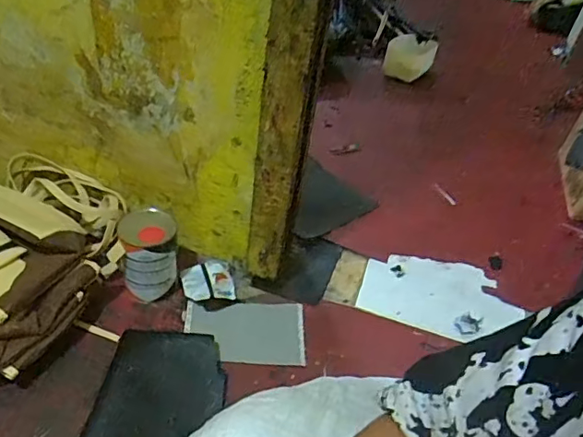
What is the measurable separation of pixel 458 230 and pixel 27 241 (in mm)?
979

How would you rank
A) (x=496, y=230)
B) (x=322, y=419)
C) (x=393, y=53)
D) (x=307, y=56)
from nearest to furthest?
(x=322, y=419)
(x=307, y=56)
(x=496, y=230)
(x=393, y=53)

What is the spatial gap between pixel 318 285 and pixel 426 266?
233mm

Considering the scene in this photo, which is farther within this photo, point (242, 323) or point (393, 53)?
point (393, 53)

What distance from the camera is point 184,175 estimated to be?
97.0 centimetres

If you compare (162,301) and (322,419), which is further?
(162,301)

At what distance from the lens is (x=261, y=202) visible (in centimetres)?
89.0

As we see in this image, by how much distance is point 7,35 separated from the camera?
3.070ft

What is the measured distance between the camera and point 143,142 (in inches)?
37.91

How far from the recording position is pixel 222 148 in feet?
2.97

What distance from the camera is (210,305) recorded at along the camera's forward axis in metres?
0.96

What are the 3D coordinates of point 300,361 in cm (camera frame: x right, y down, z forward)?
(1.4, 24.6, 91.9)

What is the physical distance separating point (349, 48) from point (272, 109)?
146.7 cm

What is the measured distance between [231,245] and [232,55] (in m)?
0.38

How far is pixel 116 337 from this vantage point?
0.89 metres

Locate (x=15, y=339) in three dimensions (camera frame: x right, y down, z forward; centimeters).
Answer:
(-42.0, 18.5, 78.4)

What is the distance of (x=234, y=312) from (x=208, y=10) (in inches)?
20.19

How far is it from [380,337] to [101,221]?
55.0cm

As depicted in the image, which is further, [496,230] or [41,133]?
[496,230]

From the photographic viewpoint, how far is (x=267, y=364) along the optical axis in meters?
0.89

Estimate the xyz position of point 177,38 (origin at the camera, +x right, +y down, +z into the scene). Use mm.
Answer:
(-176, -279, 814)

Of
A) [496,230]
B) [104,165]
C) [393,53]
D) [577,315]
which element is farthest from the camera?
[393,53]

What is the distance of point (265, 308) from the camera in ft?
3.23
